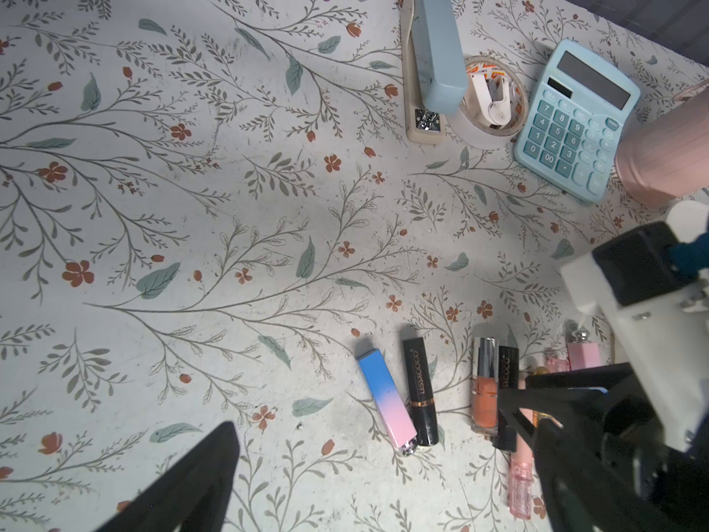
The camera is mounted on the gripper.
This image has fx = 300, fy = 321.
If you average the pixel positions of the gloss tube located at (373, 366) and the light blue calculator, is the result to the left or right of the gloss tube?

Right.

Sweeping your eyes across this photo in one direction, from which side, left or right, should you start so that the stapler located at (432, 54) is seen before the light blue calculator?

Left.

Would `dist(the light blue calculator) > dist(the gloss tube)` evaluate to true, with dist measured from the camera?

Yes.

